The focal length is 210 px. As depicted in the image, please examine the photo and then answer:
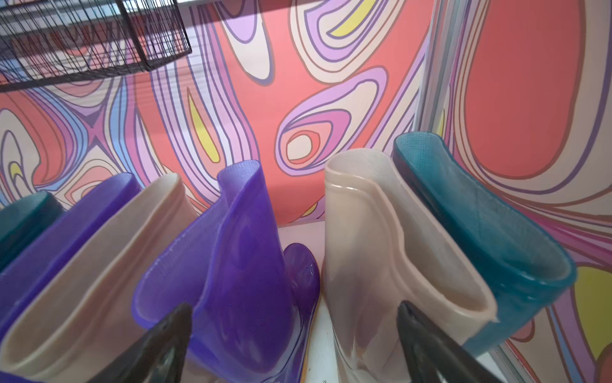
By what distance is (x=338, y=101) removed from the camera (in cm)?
43.6

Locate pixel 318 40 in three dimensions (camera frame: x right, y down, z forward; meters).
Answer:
(0.041, -0.251, 0.382)

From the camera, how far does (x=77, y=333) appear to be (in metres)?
0.116

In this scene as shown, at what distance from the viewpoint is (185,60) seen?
393 mm

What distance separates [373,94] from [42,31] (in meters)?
0.586

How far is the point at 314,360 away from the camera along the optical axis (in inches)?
12.41

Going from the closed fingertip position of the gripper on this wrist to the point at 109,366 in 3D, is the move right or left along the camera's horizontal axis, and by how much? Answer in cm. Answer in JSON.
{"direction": "left", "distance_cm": 5.3}

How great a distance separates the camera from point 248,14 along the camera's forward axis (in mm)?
359

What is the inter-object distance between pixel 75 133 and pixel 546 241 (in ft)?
2.297

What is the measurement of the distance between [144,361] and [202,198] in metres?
0.514

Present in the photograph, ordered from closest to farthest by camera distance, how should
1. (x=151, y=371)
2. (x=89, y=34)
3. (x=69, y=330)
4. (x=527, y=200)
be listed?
1. (x=151, y=371)
2. (x=69, y=330)
3. (x=527, y=200)
4. (x=89, y=34)

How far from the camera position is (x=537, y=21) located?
0.765ft

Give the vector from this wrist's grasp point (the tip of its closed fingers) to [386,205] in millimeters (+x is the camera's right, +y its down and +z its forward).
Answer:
(61, -42, 48)

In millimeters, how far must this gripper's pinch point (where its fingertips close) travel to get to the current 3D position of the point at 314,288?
301

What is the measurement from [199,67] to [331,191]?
36.3 cm

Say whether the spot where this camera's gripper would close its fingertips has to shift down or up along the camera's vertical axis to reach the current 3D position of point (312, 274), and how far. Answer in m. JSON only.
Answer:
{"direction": "down", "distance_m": 0.089}

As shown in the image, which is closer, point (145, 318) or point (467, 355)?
point (467, 355)

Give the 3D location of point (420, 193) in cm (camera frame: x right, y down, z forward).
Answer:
(9.6, 0.2, 16.5)

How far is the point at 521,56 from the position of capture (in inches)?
10.03

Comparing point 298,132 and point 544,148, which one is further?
point 298,132

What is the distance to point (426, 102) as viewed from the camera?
1.386 feet

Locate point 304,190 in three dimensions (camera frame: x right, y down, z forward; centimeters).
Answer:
(2.4, -0.3, 53.7)

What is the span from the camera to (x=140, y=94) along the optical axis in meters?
0.419

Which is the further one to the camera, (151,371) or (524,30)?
(524,30)

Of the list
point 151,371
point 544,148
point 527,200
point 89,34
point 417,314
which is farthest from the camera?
point 89,34

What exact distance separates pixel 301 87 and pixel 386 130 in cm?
20.3

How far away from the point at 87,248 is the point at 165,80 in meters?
0.352
